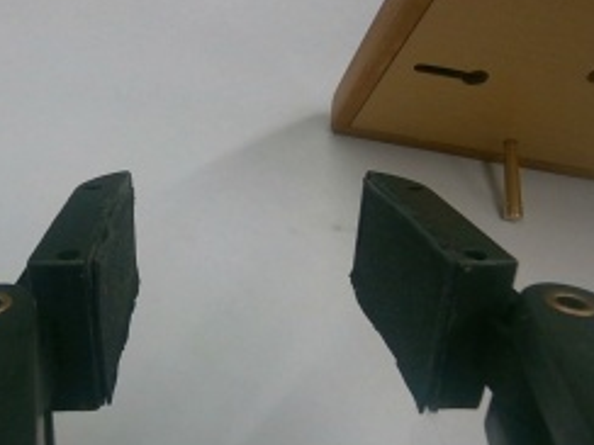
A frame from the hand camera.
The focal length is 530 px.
Depth of the spot at pixel (181,27) from the viewer, in m?
=> 0.341 m
Distance of the spot at pixel (198,200) from the lens, in m?
=> 0.230 m
the depth at the spot at pixel (446,329), in m?
=> 0.085 m
Who's closer to the camera, the spot at pixel (471,275) or the spot at pixel (492,32)?
=> The spot at pixel (471,275)
